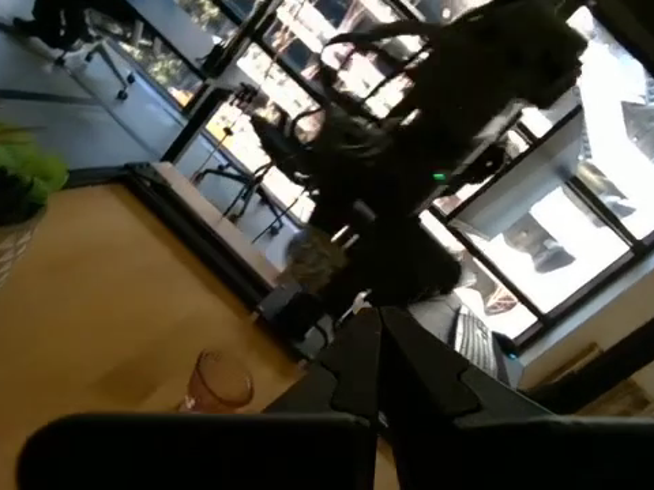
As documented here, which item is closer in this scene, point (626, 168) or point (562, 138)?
point (562, 138)

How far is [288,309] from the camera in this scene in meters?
0.734

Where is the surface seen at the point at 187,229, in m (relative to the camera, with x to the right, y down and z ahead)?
(-0.233, -0.026, 0.740)

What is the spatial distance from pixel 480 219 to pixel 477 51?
1005 mm

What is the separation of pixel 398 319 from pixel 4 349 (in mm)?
435

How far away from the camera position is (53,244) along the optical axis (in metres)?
0.527

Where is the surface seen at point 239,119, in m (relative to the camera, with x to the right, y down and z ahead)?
(-0.635, -0.911, 3.211)

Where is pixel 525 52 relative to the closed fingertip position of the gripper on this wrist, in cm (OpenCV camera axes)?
(10.3, -13.2, 14.5)

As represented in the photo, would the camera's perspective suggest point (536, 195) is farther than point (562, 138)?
Yes

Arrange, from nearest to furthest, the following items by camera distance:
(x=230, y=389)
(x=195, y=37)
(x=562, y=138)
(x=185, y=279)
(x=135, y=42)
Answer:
(x=230, y=389) < (x=185, y=279) < (x=562, y=138) < (x=195, y=37) < (x=135, y=42)

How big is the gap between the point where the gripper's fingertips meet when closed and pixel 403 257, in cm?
20.8

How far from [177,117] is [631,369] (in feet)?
11.403

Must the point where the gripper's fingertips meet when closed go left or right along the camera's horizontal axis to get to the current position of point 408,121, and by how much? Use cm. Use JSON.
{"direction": "right", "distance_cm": 4.2}

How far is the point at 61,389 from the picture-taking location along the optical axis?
16.00 inches

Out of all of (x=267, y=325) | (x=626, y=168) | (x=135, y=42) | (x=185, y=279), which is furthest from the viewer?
(x=135, y=42)

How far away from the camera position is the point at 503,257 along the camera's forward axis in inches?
130.55

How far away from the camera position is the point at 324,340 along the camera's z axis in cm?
74.8

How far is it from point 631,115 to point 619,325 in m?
1.367

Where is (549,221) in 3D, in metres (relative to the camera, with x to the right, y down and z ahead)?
(1.621, -0.173, 3.167)

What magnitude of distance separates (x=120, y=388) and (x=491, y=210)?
1017 millimetres

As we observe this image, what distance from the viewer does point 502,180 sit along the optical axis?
3.308 ft

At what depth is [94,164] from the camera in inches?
92.62

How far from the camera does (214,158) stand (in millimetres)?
3150

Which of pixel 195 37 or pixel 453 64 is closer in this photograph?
pixel 453 64

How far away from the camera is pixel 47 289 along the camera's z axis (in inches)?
18.70

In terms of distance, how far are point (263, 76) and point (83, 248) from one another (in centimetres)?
313.3

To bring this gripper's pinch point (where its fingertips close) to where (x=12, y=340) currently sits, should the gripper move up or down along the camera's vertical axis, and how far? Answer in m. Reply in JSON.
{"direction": "down", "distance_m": 0.069}
